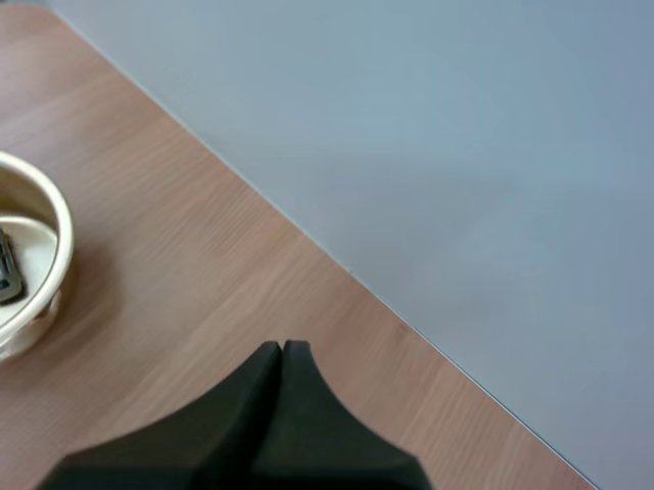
From the camera, how far is the surface at (568, 198)? Give it in m. Digits only. -> 0.179
So how much further back is the surface at (170, 81) than the surface at (429, 239), then? Give it in m. Digits only. -> 0.105
Checking: how far is the surface at (424, 340) from my camera right now? Give it in m. Digits only. -> 0.374
Any idea how far the surface at (429, 239) is from the surface at (124, 340)? Give it in m. Digits only. -> 0.254
Measured from the camera, is the surface at (513, 147) farther than the surface at (124, 340)? True or false? -> false
Please give distance of the surface at (460, 424) from the surface at (170, 81). Give it in m. Digits only. -> 0.415
In this image, is the surface at (460, 424) over 0.8 metres away from the camera? True or false? -> false
